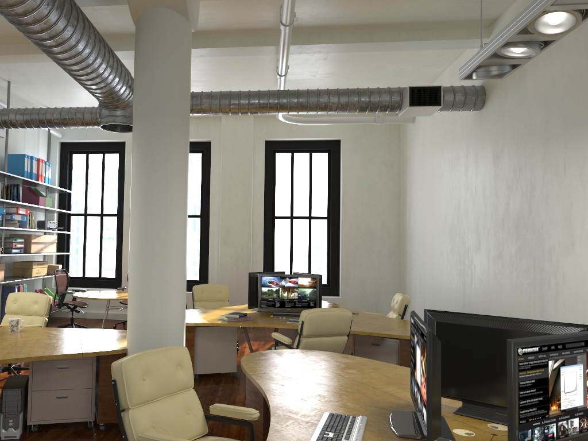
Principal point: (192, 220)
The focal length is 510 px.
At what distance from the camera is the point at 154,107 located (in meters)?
4.39

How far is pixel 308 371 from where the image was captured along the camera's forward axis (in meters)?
3.77

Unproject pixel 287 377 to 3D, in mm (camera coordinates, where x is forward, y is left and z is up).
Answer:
(3574, -668, -1102)

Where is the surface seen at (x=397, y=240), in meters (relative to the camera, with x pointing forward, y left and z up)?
(10.38, -4.19, -0.42)

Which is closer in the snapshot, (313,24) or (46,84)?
(313,24)

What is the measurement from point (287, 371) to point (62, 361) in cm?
199

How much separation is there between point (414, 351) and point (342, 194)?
26.5 ft

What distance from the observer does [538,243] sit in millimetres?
5098

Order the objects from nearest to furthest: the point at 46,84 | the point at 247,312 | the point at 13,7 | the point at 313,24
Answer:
the point at 13,7
the point at 313,24
the point at 247,312
the point at 46,84

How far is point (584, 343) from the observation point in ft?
7.60

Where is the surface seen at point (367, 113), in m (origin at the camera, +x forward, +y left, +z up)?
(10.50, -3.61, 2.20)

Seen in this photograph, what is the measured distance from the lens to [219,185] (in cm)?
1096

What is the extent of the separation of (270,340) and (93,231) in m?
9.49

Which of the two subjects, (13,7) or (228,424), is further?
(228,424)

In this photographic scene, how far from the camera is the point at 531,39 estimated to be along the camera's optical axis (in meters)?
2.96

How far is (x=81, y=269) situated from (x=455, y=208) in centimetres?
1227

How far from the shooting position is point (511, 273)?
5649mm

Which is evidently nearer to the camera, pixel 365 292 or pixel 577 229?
pixel 577 229

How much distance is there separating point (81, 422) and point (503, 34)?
445 centimetres

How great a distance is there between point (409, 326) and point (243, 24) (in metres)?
4.22

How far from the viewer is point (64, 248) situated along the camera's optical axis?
1158cm

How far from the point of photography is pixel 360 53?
23.9ft

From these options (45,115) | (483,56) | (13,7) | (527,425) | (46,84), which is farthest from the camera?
(46,84)
